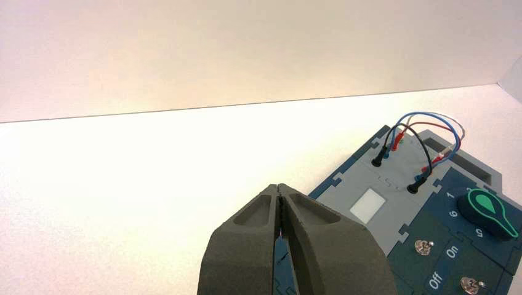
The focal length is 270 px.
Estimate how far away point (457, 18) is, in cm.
44.2
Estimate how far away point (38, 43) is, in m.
0.346
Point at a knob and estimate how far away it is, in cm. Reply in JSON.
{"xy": [487, 212], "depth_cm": 31.1}
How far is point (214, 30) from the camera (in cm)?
37.8
